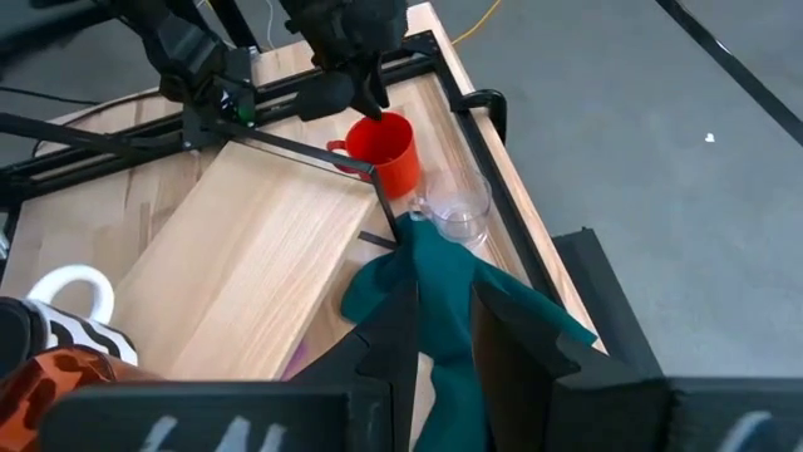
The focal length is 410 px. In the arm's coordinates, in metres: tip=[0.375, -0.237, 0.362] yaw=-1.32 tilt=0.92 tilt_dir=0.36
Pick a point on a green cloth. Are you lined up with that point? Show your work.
Green cloth: pixel (433, 261)
Where the gripper would land if lowered vertically: (468, 423)
Offset right in the image ≈ -0.029 m
Offset up in the image ≈ 0.174 m
Image right, in the arm's axes = (cos(yaw), sin(yaw)) = (cos(-1.32), sin(-1.32)) = (0.248, -0.969)
Image up, in the arm's axes = (-sin(yaw), cos(yaw)) = (0.969, 0.248)
Move = offset right × image right + offset up × image up = -0.029 × (0.248, -0.969) + 0.174 × (0.969, 0.248) = (0.161, 0.071) m
Target = tip + move = (0.375, -0.237) + (0.161, 0.071) = (0.536, -0.166) m
Distance to move = √(0.161² + 0.071²) = 0.176 m
Lined up (within 0.02 m)? 0.176 ≥ 0.02, so no
